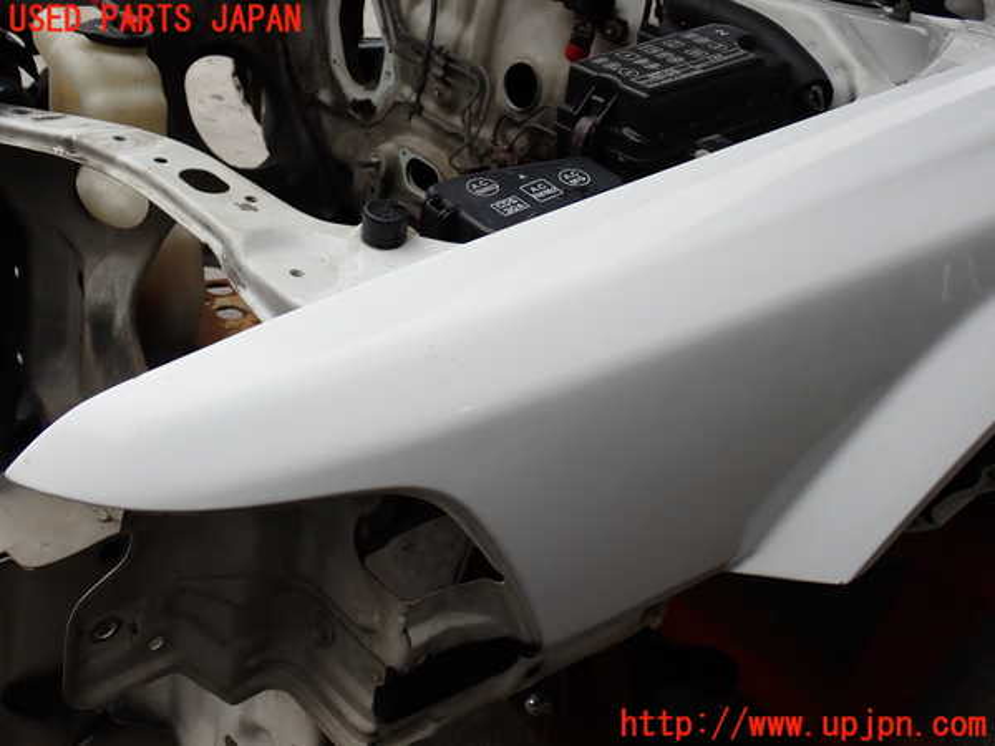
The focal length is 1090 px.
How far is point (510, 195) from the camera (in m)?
0.948
